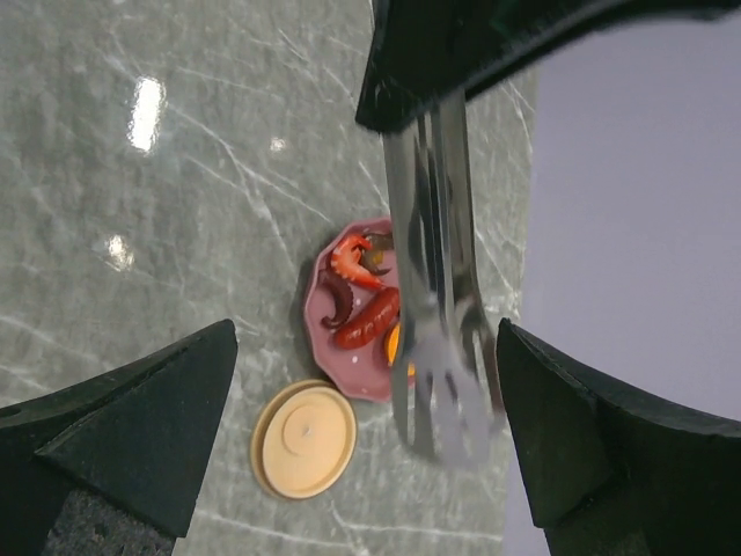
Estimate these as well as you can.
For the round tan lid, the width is 106 millimetres.
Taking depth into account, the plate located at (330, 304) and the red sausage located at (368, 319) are 42 millimetres apart.
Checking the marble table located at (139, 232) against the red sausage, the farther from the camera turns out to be the red sausage.
